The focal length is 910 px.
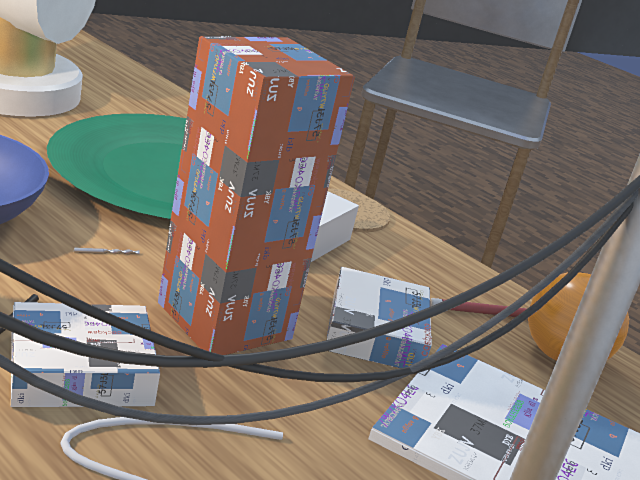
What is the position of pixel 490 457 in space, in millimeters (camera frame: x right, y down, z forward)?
(110, 140, 586)

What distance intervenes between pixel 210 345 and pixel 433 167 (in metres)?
2.55

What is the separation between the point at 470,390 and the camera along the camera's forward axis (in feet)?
2.13

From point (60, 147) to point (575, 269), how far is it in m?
0.59

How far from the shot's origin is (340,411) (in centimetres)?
61.1

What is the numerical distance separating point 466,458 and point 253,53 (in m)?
0.29

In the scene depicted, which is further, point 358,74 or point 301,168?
point 358,74

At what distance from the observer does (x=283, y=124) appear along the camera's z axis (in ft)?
1.86

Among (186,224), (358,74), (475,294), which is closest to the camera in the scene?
(475,294)

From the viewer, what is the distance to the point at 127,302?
2.207 feet

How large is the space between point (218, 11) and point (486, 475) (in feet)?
12.54

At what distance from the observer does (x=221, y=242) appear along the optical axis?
60.0 cm

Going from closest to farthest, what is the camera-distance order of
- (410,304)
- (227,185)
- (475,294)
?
(475,294) < (227,185) < (410,304)

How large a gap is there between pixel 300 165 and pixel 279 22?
386.9 cm

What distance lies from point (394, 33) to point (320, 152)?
165.73 inches

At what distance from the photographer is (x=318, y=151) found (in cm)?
59.8

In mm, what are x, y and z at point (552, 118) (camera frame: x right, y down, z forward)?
(1013, -529, 3970)

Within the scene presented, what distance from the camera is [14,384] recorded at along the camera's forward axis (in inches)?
21.15

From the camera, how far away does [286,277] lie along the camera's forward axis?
0.64 metres

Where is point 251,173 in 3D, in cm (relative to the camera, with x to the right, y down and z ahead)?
(-4.3, -4.2, 57.2)

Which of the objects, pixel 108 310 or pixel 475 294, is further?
pixel 108 310

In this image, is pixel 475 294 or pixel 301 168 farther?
pixel 301 168

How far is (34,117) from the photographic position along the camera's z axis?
937mm
